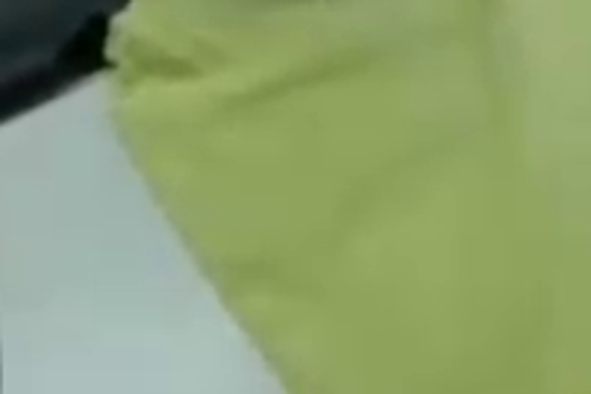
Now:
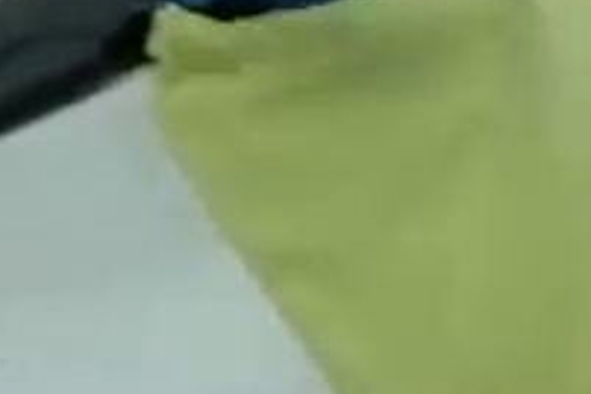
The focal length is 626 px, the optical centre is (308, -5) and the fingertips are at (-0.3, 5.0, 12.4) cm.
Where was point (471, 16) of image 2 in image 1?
[438, 16]
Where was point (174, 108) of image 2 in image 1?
[133, 113]
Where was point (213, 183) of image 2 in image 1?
[172, 190]
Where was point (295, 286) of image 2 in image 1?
[256, 296]
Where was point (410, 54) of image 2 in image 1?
[374, 56]
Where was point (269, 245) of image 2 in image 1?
[229, 253]
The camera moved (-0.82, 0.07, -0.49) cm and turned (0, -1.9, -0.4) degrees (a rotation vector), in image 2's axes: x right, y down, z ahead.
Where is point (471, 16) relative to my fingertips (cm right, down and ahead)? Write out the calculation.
Same point in image 1: (438, 16)
Lens distortion: too large to triangulate
Estimated depth ≈ 33.3 cm
Right of the camera ≈ 8.9 cm
Down from the camera ≈ 1.1 cm
From the fingertips = (right, down, depth) - fingertips = (8.9, 1.1, 33.3) - (-0.3, 5.0, 12.4) = (9.2, -3.9, 20.9) cm
Would closing now pinch that exact spot? no
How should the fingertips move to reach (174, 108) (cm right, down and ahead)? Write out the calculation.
Same point in image 1: (133, 113)
Lens distortion: too large to triangulate
Estimated depth ≈ 27.6 cm
Right of the camera = (x - centre x) × depth / focal length = (174 - 308) × 27.6 / 626 = -5.9 cm
Down from the camera = (y - centre y) × depth / focal length = (108 - (-5)) × 27.6 / 626 = 5.0 cm
From the fingertips = (right, down, depth) - fingertips = (-5.9, 5.0, 27.6) - (-0.3, 5.0, 12.4) = (-5.6, 0.0, 15.2) cm
Would closing now pinch that exact spot? no
